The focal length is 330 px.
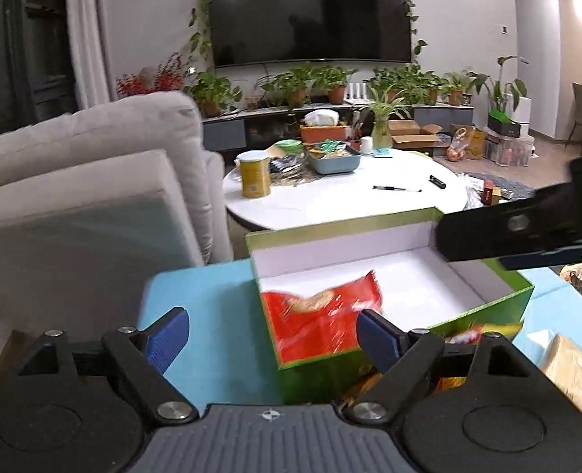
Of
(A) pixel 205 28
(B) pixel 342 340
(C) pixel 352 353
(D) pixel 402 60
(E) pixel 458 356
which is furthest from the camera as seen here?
(D) pixel 402 60

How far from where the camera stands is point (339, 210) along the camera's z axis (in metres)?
0.819

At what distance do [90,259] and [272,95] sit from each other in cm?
217.0

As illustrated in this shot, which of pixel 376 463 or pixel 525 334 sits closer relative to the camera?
pixel 376 463

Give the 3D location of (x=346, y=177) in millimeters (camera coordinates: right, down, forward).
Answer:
(174, -184, 1015)

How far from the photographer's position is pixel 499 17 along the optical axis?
7.686 feet

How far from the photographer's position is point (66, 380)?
0.060 m

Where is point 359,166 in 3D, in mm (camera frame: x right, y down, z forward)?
(234, -238, 1105)

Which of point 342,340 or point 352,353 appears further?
point 342,340

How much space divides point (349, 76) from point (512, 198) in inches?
67.49

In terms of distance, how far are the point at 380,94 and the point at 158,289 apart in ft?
8.315

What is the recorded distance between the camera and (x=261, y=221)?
2.618 feet

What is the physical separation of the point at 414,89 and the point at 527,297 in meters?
2.586

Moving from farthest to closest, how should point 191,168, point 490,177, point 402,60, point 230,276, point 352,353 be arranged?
point 402,60
point 490,177
point 191,168
point 230,276
point 352,353

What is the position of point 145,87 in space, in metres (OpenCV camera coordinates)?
(-1.015, -1.056, 2.023)

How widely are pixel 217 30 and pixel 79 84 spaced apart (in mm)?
1030

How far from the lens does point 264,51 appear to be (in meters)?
2.156

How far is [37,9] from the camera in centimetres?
110.3

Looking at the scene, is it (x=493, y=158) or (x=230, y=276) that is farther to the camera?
(x=493, y=158)

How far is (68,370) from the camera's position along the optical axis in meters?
0.064

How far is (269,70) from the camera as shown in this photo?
7.434 ft

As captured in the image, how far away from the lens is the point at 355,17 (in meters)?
2.137

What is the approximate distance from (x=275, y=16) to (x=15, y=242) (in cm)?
234.6
